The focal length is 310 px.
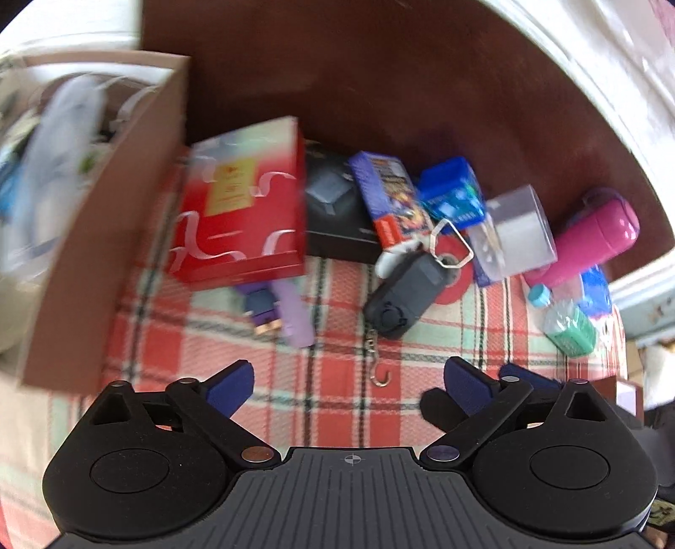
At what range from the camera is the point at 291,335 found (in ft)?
0.834

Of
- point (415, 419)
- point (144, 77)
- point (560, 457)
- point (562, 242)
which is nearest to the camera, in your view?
point (560, 457)

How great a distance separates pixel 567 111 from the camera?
0.713ft

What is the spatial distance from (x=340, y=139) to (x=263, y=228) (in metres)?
0.144

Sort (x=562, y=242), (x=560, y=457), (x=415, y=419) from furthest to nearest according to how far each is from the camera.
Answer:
(x=562, y=242), (x=415, y=419), (x=560, y=457)

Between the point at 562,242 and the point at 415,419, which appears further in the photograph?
the point at 562,242

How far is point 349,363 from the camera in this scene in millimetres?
278

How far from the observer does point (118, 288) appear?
0.205 meters

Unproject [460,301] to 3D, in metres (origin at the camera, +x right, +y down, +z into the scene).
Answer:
(0.128, 0.020, 0.354)

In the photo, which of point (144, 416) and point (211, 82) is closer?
point (144, 416)

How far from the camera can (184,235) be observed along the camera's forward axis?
21.6 centimetres

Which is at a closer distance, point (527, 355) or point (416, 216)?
point (416, 216)

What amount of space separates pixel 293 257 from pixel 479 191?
0.666 feet

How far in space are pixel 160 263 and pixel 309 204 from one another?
0.140 meters

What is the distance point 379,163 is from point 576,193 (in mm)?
264

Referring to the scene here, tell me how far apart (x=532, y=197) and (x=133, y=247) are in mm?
377

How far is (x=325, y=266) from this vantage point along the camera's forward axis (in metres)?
0.299

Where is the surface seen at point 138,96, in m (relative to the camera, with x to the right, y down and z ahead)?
(-0.169, -0.150, 0.174)

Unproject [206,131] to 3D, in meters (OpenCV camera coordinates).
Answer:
(-0.147, -0.157, 0.271)

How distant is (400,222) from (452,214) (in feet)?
0.223

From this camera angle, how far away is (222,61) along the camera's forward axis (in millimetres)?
204

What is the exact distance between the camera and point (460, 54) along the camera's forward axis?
194mm

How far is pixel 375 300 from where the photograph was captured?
0.286 meters
